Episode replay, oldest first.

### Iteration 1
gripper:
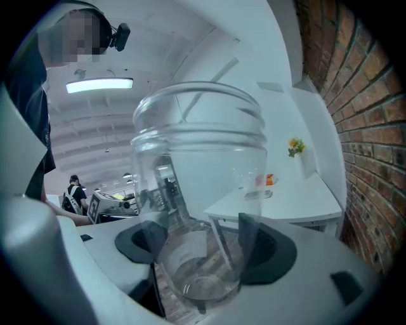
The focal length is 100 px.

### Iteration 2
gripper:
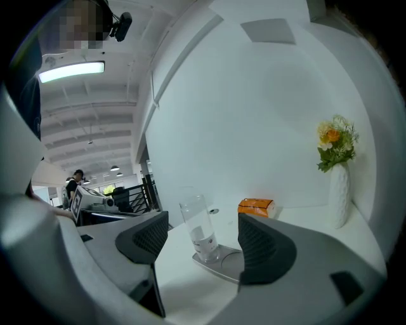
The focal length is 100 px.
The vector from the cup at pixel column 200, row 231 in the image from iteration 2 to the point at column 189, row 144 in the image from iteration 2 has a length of 0.7 metres.
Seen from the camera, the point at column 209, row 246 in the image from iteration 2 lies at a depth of 0.2 metres.
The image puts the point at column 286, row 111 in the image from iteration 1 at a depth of 0.6 metres.
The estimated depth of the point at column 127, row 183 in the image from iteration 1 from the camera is 4.3 metres.
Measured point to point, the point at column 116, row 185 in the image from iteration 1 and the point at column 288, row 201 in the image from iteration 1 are 6.4 metres apart.
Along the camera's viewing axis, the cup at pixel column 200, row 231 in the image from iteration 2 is 0.2 metres out.
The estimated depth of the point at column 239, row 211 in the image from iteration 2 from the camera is 0.4 metres.
